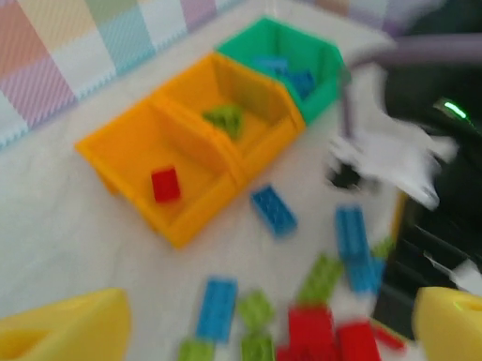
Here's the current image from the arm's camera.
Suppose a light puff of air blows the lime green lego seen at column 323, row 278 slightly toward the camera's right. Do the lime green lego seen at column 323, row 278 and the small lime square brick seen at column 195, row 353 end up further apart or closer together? further apart
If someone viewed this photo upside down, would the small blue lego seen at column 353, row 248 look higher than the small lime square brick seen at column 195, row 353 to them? no
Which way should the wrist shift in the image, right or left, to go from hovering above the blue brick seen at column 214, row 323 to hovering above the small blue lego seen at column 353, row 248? right
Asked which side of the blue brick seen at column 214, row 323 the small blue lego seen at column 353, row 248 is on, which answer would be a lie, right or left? left
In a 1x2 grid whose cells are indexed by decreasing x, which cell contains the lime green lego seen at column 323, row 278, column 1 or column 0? column 0
